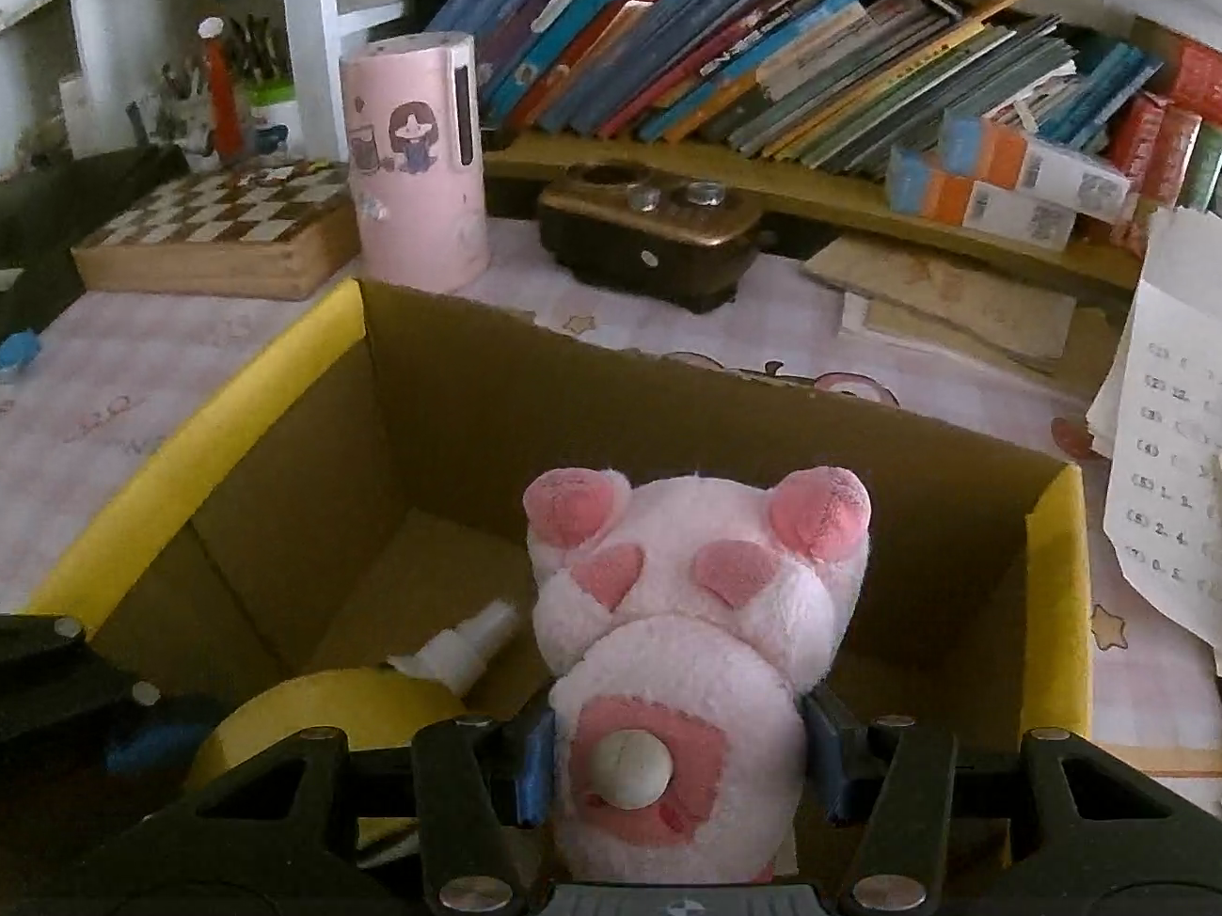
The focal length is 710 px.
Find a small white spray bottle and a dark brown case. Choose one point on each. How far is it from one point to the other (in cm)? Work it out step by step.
Small white spray bottle: pixel (463, 646), depth ~ 22.5 cm
Dark brown case: pixel (651, 242), depth ~ 38.7 cm
Difference across the image ~ 21.2 cm
Depth difference = 38.7 - 22.5 = 16.2 cm
Distance = sqrt(difference across the image**2 + depth difference**2) = sqrt(21.2**2 + 16.2**2) = 26.7 cm
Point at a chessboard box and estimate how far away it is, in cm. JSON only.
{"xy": [218, 223], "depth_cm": 40.0}
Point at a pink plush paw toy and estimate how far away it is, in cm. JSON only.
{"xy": [698, 613], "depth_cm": 12.5}
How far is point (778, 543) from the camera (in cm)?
13.2
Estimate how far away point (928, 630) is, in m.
0.233
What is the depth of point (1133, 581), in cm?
27.3
